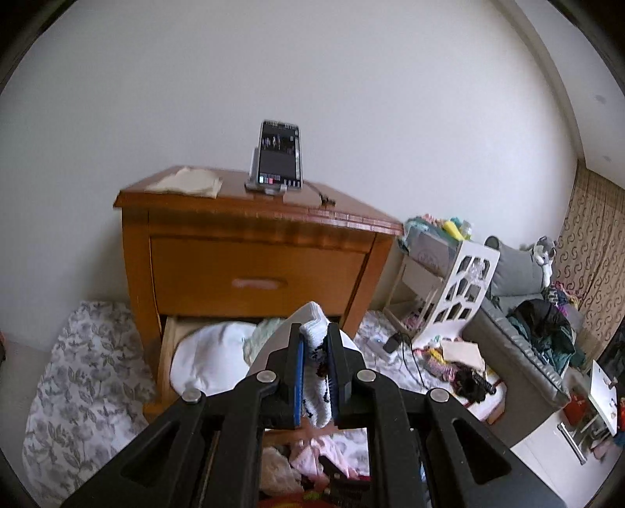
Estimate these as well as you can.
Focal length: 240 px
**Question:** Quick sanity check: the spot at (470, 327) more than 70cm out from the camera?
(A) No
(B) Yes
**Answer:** B

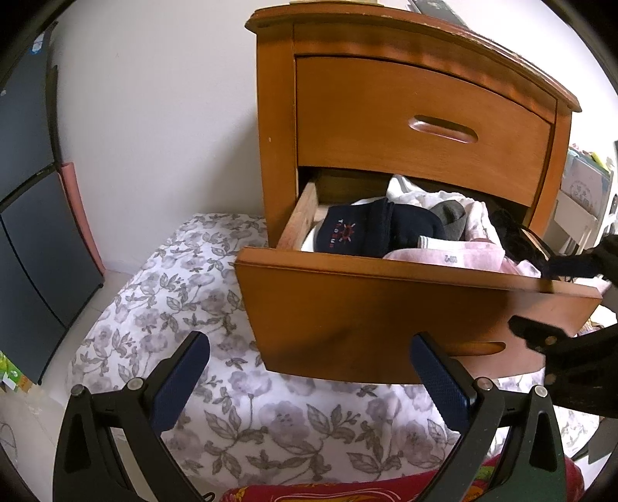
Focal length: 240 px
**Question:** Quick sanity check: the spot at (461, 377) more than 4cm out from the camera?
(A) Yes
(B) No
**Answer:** A

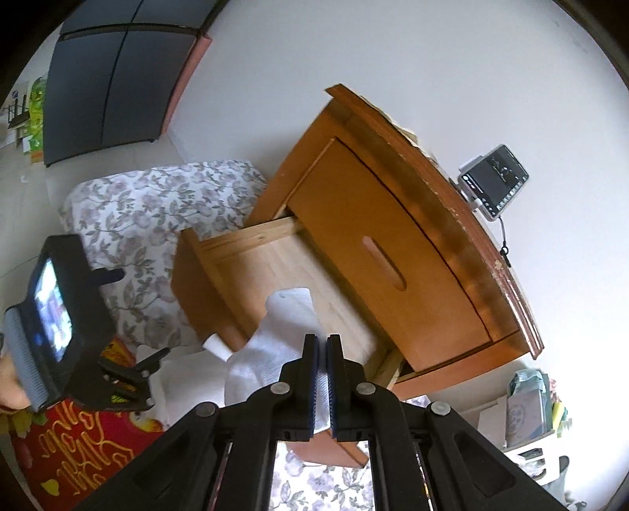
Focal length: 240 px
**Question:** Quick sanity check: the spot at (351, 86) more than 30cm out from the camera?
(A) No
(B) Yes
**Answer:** B

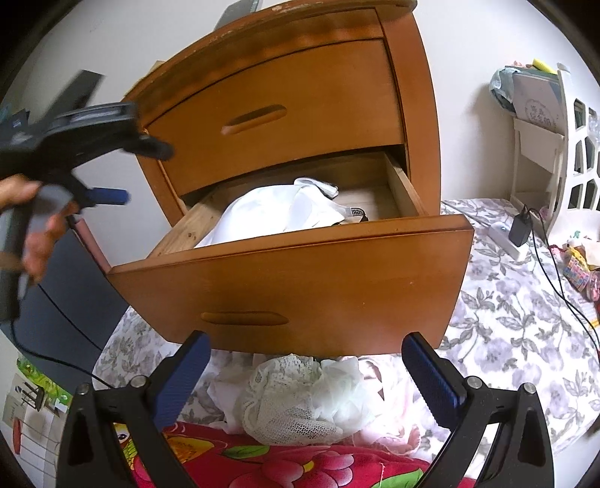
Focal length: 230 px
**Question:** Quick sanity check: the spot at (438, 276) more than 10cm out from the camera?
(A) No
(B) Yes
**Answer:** B

